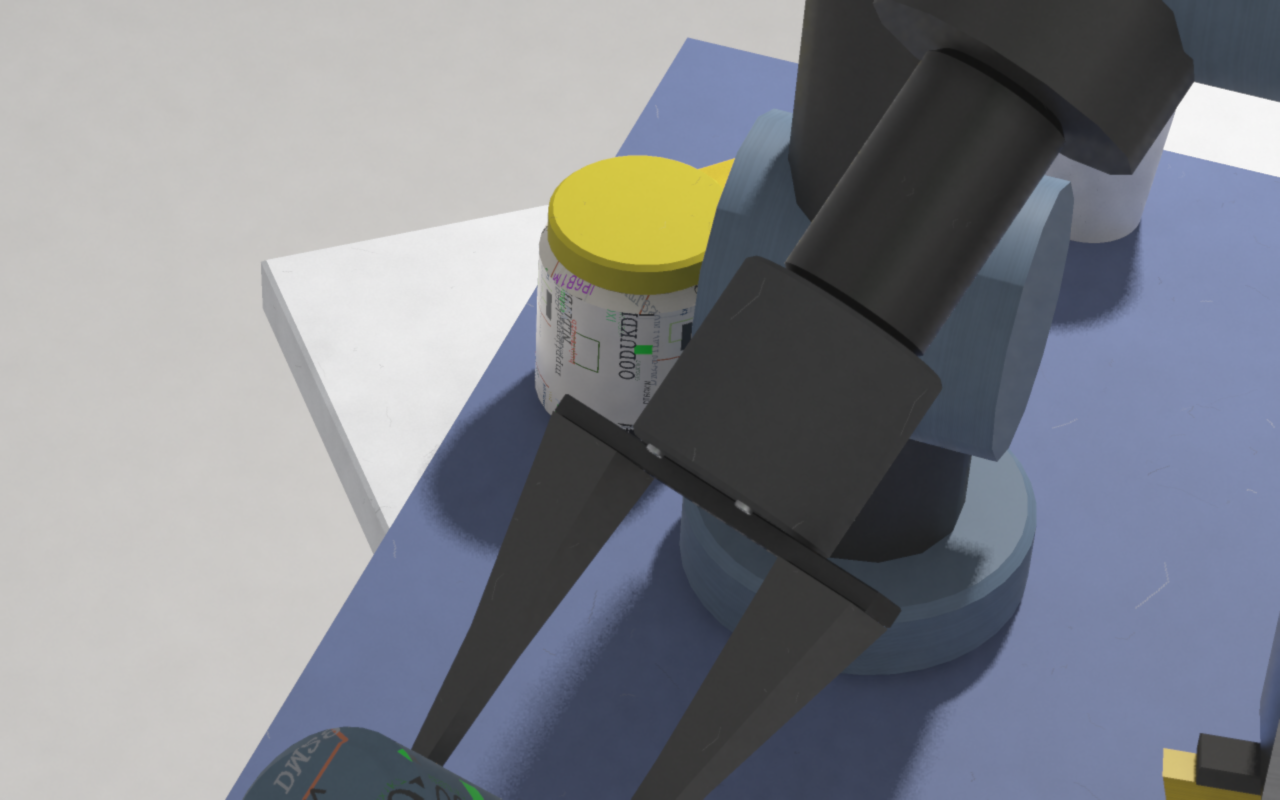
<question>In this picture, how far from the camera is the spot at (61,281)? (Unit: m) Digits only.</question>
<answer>2.76</answer>
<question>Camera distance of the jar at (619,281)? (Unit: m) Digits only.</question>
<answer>1.28</answer>
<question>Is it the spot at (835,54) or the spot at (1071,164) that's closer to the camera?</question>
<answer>spot at (835,54)</answer>
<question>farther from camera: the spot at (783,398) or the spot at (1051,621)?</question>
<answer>spot at (1051,621)</answer>
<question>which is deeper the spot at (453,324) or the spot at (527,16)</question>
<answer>spot at (527,16)</answer>
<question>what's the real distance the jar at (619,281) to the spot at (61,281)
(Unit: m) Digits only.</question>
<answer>1.55</answer>
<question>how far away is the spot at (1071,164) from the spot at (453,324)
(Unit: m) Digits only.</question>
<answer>0.27</answer>
